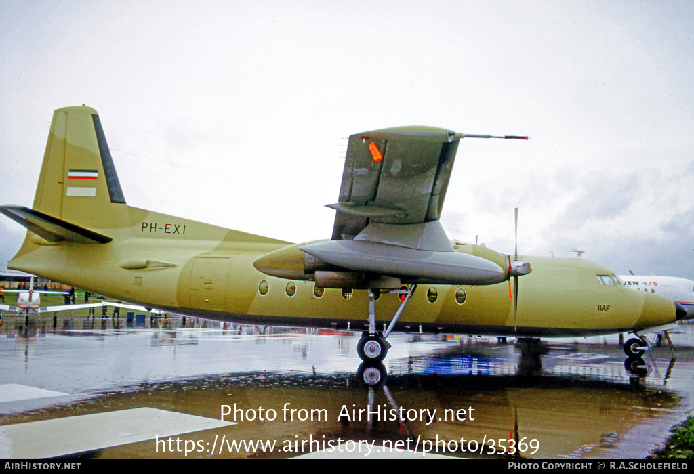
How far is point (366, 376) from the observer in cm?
986

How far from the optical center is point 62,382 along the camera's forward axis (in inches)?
372

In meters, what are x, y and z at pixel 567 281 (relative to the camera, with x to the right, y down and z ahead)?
(6.03, 1.21, 12.35)

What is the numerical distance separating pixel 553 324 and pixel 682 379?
349cm

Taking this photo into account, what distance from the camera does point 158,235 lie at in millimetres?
13016

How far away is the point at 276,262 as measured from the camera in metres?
10.4

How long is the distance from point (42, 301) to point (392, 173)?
57803mm

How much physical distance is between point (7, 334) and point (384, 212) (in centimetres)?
2063

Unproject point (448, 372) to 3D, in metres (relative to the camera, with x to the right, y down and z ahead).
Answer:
(2.79, 3.72, 12.36)

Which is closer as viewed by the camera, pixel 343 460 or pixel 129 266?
pixel 343 460

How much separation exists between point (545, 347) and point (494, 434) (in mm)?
17020

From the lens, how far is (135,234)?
12789mm

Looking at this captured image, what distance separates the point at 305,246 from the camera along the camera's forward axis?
32.6 feet

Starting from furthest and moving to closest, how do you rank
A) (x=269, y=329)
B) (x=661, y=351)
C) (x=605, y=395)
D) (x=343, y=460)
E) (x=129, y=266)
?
1. (x=269, y=329)
2. (x=661, y=351)
3. (x=129, y=266)
4. (x=605, y=395)
5. (x=343, y=460)

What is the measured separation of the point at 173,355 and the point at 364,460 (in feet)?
37.6

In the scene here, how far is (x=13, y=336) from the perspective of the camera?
19.8m

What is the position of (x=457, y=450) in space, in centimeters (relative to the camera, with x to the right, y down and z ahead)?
(136, 262, 552)

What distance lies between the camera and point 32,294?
27.2 metres

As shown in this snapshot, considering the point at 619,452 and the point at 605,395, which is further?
the point at 605,395

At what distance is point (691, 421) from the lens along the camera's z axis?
5.50 m

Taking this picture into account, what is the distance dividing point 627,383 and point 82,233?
1407 cm

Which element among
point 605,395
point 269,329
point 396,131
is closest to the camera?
point 396,131

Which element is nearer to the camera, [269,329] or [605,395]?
[605,395]
